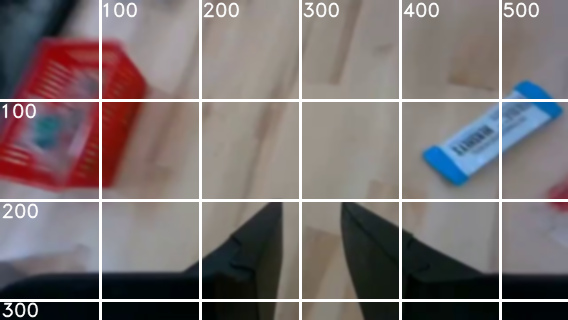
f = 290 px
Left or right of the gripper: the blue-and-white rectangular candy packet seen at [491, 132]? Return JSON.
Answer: {"estimate": "right"}
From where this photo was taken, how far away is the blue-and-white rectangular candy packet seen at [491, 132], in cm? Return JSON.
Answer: {"estimate_cm": 20.5}
